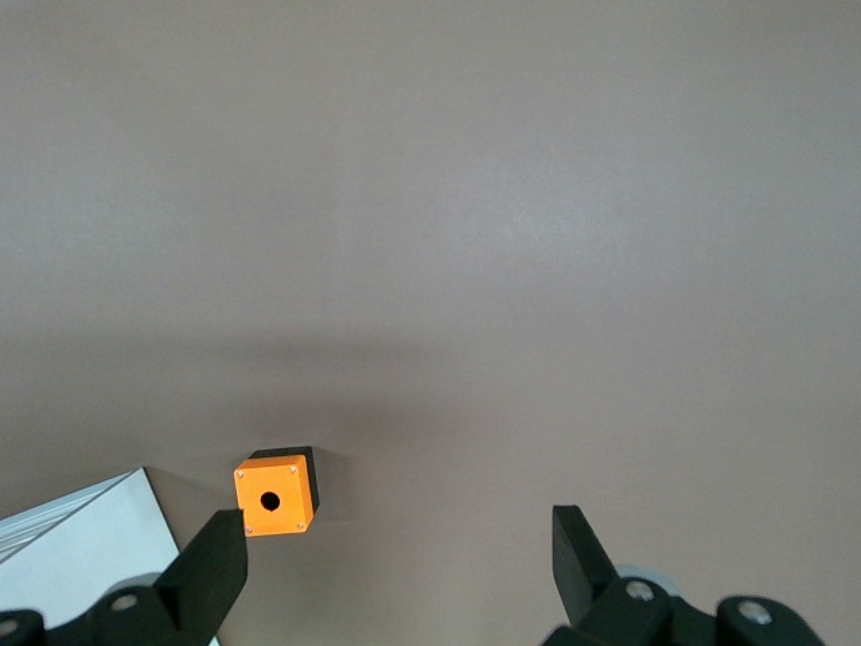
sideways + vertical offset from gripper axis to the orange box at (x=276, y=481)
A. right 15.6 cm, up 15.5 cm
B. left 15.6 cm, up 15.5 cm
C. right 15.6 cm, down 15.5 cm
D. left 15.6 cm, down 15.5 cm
D. left 15.6 cm, down 15.5 cm
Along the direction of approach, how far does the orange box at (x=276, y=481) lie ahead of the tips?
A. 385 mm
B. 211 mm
A. 385 mm
